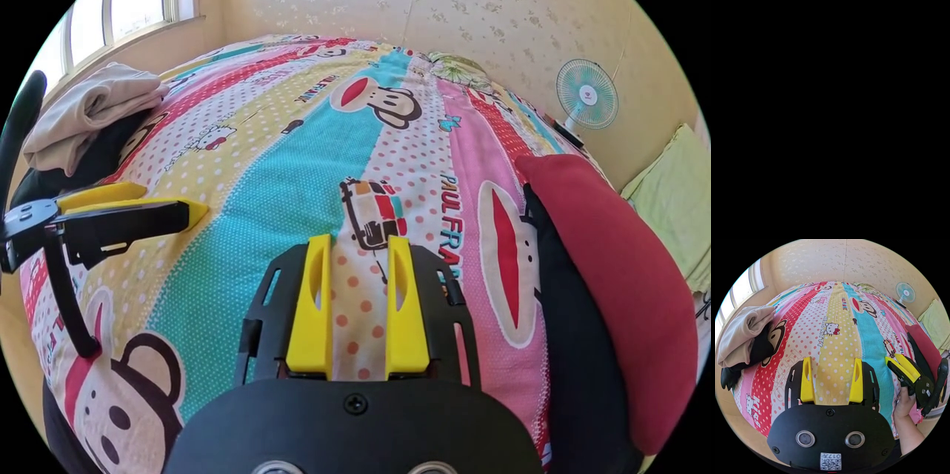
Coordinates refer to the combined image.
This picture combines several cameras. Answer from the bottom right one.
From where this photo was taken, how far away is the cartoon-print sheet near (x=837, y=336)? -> 180 mm
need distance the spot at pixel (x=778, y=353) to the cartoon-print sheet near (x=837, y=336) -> 172 mm
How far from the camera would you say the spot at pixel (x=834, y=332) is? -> 186 mm
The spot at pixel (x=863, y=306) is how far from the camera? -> 287 mm
